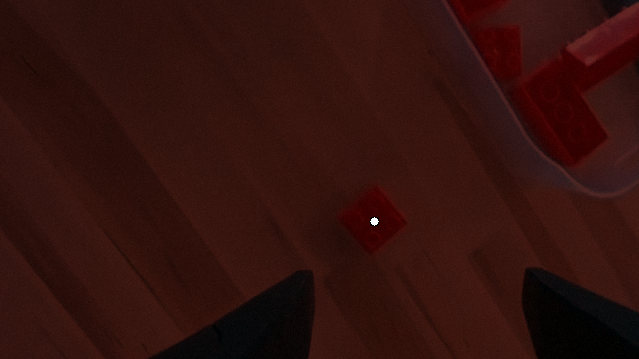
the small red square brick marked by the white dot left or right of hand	Left.
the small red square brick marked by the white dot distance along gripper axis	6 inches.
